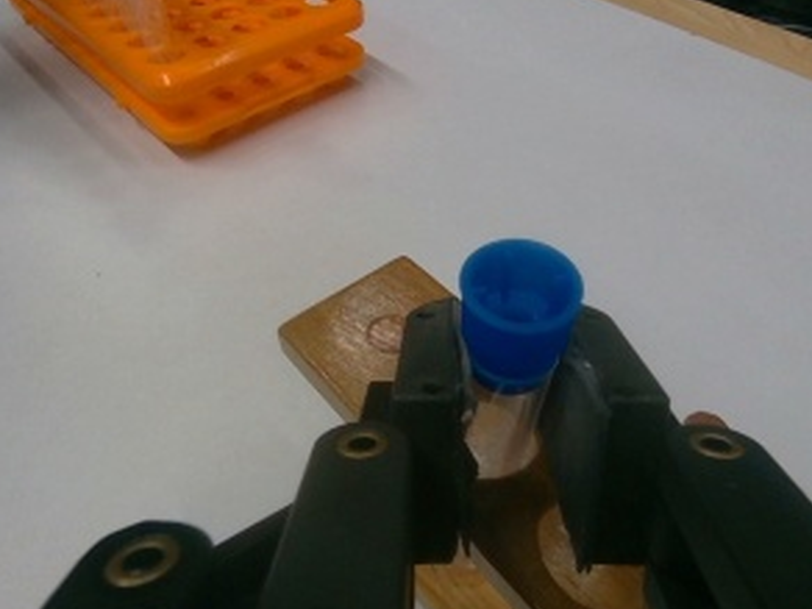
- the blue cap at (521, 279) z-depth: 82 millimetres
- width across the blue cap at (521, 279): 14 millimetres
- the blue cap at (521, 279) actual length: 21 millimetres
